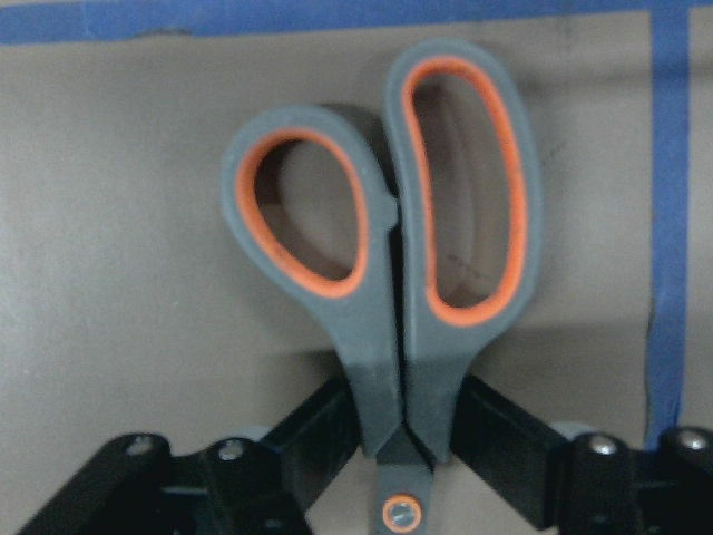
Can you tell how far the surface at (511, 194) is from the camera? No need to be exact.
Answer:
Approximately 14 cm.
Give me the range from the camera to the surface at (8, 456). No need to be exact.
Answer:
Approximately 15 cm.
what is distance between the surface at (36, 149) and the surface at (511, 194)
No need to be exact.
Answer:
Approximately 13 cm.
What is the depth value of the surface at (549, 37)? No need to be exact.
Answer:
Approximately 14 cm.
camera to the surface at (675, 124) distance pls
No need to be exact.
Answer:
Approximately 14 cm.
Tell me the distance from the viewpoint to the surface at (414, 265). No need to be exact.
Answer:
Approximately 13 cm.
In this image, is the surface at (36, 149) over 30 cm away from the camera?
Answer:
No.
